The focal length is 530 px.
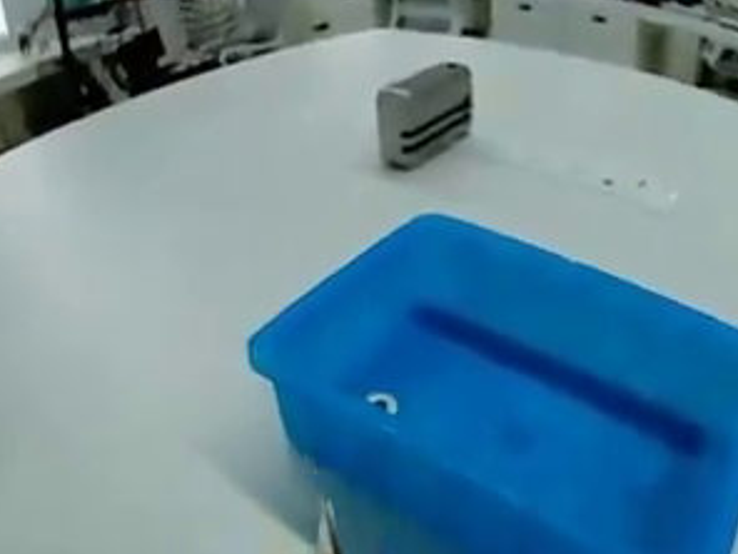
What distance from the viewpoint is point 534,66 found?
76.6cm

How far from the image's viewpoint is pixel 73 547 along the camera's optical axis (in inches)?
6.28

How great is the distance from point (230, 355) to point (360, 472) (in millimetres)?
103

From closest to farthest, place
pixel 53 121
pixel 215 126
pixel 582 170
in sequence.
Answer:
pixel 582 170 < pixel 215 126 < pixel 53 121

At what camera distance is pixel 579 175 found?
413 mm

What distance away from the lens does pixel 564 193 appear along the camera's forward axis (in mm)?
384

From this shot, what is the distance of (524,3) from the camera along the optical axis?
90.19 inches

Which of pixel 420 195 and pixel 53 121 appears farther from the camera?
pixel 53 121

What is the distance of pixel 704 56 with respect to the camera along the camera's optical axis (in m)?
3.268

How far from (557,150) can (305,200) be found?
0.241 m

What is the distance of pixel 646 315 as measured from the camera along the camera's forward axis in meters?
0.194

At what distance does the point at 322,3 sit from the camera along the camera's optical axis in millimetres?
3097

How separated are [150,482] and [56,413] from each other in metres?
0.072

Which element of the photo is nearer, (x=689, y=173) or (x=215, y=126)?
(x=689, y=173)

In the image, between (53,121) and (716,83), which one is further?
(716,83)

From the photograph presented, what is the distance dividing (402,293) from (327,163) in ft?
0.735

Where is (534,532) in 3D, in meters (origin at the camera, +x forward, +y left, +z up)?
(0.128, -0.047, -0.069)

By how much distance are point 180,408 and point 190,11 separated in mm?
2205

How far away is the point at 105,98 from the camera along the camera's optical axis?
2.012 meters

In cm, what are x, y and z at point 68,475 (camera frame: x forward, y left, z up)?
(18.8, 12.8, -8.4)

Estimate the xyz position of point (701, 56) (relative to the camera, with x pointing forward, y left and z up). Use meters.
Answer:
(3.284, -2.636, 1.761)

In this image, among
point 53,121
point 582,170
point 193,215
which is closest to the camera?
point 193,215

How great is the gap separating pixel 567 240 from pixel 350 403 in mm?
229
